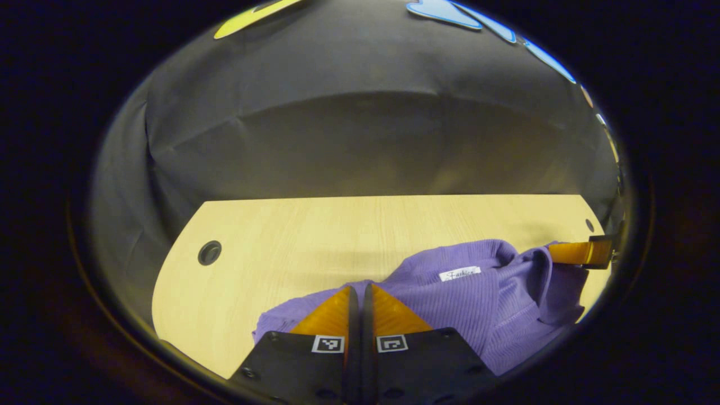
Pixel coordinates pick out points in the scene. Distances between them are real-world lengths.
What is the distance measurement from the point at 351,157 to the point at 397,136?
0.260 ft

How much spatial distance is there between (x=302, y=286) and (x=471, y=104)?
0.36m

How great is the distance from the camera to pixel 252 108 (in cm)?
21.8

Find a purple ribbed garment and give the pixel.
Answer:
[483,304]

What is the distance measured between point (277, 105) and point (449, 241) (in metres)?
0.34

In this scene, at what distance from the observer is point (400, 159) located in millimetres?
267

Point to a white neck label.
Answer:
(459,274)

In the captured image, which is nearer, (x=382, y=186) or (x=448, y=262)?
(x=448, y=262)

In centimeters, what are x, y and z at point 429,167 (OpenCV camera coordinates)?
(11.4, -6.8, 27.4)

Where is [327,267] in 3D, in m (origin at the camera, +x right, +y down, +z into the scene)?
(-0.039, 0.085, 0.198)

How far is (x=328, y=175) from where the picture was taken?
294mm

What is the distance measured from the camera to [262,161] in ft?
0.93

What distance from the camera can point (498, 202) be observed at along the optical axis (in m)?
0.27

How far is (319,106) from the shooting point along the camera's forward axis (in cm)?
21.6

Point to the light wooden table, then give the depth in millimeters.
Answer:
(315, 236), 237 millimeters

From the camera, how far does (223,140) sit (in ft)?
0.85

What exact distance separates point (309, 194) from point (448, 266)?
264mm

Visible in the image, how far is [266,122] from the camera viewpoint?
23.5cm

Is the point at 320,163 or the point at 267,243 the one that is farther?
the point at 320,163

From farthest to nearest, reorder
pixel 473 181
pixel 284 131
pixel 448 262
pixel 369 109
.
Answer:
1. pixel 473 181
2. pixel 284 131
3. pixel 369 109
4. pixel 448 262
